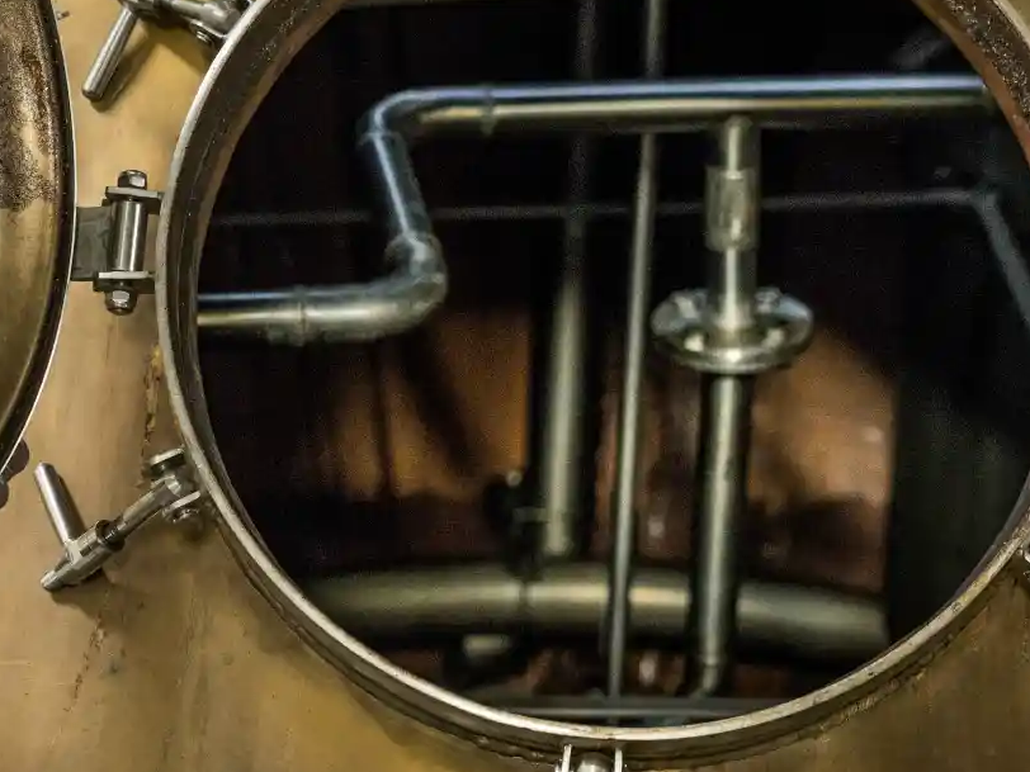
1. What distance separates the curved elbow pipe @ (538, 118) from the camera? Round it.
169cm
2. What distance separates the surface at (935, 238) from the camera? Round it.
219cm
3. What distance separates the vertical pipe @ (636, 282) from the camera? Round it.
181cm
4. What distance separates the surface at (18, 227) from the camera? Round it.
116cm
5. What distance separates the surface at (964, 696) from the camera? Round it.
107cm
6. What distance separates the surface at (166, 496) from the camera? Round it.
114cm
